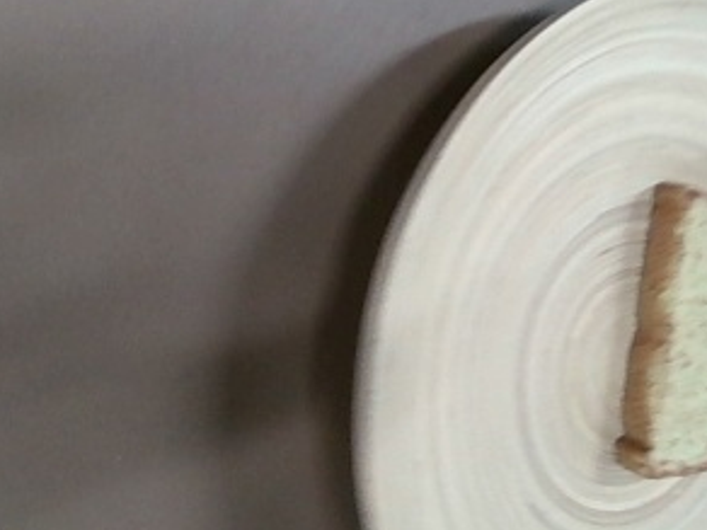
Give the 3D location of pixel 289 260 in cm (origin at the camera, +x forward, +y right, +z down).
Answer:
(31.7, -2.2, -0.2)

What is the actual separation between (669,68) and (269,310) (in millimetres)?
178

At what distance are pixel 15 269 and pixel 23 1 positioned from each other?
7.7 cm

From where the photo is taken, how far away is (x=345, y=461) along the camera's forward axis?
0.337m

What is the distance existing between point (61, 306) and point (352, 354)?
0.105 meters

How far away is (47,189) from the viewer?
272mm

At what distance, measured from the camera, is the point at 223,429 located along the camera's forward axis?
0.310 m

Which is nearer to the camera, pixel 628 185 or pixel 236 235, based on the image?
pixel 236 235

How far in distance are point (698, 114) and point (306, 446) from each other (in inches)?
7.97

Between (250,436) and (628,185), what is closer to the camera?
(250,436)

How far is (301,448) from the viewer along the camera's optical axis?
327 mm

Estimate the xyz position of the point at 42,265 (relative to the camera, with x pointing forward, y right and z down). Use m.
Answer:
(0.274, -0.091, 0.000)

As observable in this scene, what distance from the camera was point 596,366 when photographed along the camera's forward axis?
37.7 cm

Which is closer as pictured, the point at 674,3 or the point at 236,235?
the point at 236,235

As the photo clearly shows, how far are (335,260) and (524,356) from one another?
8.3cm

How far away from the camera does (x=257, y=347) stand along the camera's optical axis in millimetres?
314

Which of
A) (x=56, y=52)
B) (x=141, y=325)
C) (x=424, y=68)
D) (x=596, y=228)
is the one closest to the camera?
(x=56, y=52)

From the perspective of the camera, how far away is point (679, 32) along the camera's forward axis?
0.350 meters

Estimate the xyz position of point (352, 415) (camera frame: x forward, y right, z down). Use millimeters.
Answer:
(337, -1, 54)

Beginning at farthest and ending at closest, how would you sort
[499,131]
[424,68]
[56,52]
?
[424,68], [499,131], [56,52]

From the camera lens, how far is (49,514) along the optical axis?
282 mm

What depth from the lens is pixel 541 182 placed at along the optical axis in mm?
337

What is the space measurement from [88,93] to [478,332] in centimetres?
15.4
